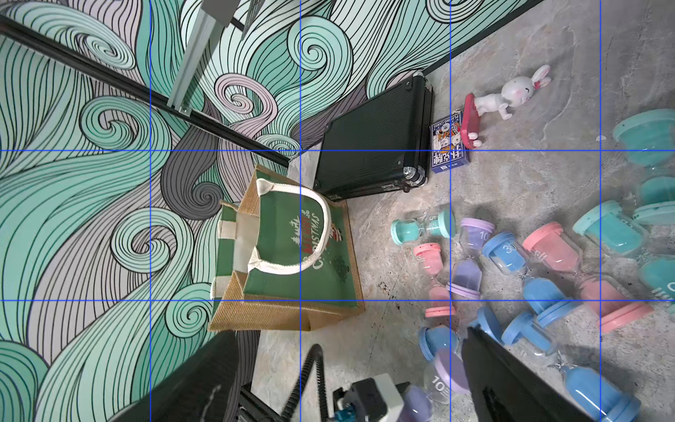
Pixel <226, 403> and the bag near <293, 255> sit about 313 millimetres from each other.
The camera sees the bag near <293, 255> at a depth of 405 millimetres.
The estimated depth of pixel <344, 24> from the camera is 494 millimetres.
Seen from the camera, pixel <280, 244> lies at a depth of 395 millimetres.
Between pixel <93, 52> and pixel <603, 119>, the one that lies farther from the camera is pixel <93, 52>.
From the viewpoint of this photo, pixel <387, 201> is 505 millimetres away.
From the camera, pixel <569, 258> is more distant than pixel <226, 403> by 176 millimetres.
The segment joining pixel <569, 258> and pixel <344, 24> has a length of 534 millimetres.
